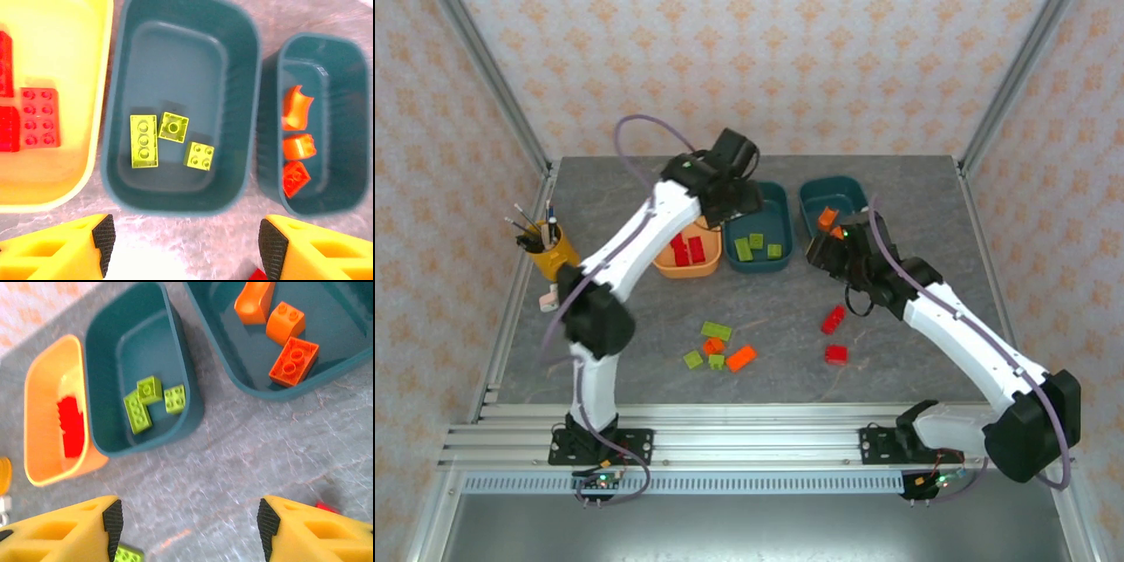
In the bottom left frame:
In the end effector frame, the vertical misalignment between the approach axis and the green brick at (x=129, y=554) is 0.237 metres down.
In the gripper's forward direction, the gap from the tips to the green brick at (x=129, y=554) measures 0.136 metres.
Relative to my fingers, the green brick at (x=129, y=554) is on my left.
